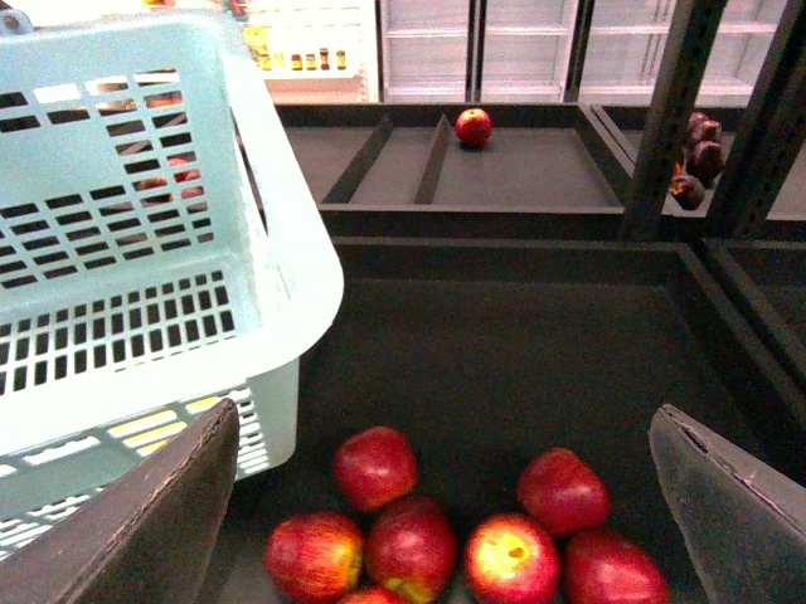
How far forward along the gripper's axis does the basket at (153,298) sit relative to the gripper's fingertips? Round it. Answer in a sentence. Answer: The fingertips would draw even with the basket at (153,298) after a forward move of 11 in.
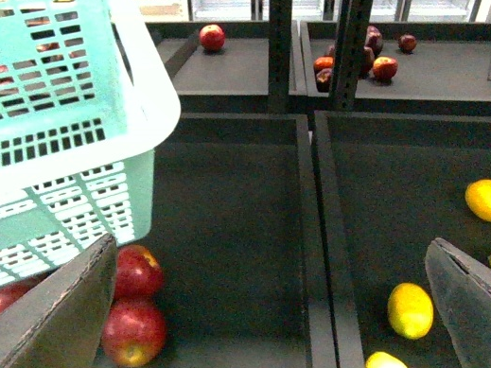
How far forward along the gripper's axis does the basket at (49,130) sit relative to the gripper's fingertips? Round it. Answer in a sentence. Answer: The fingertips would draw even with the basket at (49,130) after a forward move of 13 in.
